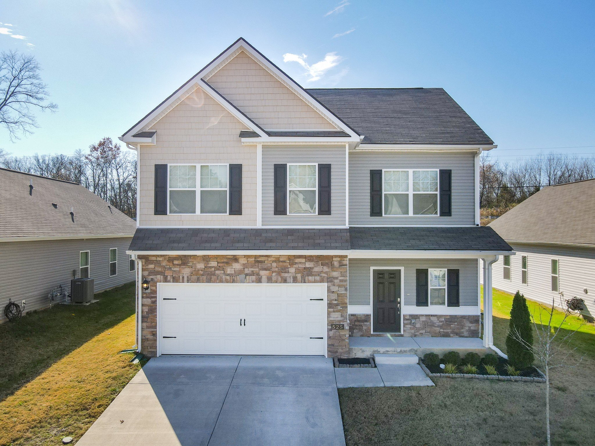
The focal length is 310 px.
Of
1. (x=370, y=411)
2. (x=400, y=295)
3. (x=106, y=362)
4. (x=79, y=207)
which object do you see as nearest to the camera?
(x=370, y=411)

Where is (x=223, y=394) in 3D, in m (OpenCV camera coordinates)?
(-1.68, 3.90, 7.04)

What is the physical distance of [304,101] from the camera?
9.30 metres

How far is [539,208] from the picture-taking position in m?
17.0

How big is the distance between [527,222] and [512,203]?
24421 millimetres

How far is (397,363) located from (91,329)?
10.4m

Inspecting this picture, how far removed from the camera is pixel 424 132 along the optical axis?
10.4m

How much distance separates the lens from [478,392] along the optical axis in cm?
710

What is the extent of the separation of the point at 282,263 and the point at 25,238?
9.93 metres

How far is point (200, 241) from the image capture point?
8648mm

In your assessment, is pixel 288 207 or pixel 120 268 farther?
pixel 120 268

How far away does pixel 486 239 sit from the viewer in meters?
9.40

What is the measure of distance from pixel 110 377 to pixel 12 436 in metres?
2.10

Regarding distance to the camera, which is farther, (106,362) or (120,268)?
(120,268)

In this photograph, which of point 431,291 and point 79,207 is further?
point 79,207

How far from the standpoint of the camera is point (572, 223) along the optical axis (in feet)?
45.3

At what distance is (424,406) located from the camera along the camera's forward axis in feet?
21.5

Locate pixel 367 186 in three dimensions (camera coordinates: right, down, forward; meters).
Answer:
(2.30, -1.20, 10.14)

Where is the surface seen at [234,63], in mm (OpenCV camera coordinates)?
(-1925, -4887, 9492)

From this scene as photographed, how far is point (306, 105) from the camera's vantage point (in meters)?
9.32

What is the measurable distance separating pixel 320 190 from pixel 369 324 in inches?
181

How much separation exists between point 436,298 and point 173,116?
984 centimetres

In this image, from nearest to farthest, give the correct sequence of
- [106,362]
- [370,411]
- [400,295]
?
1. [370,411]
2. [106,362]
3. [400,295]
